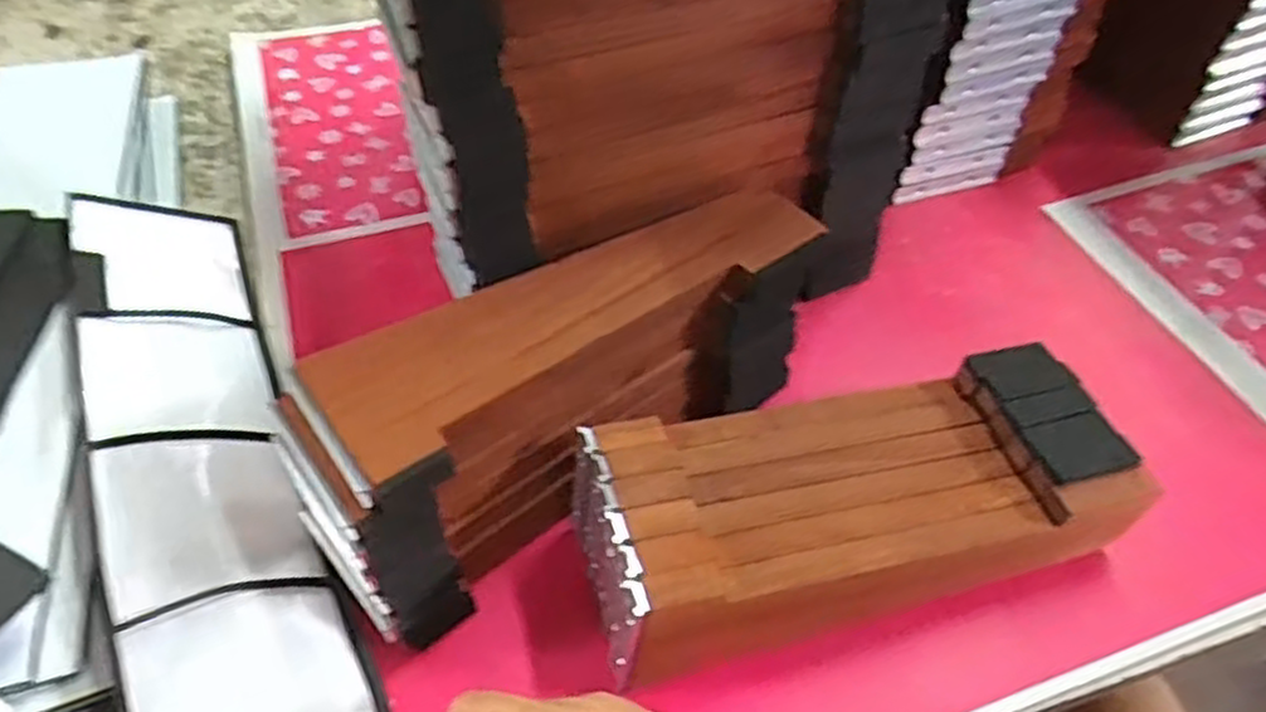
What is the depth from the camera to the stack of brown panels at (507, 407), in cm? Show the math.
Edge pixels: (293, 459), (824, 227)
Physical size across the view ≈ 28.7 cm
Size in the image = √((824 - 293)² + (459 - 227)²) = 579 px
Focal length ≈ 860 px
Distance from the camera = focal length · physical size / size in the image = 860 · 28.7 / 579 = 42.6 cm
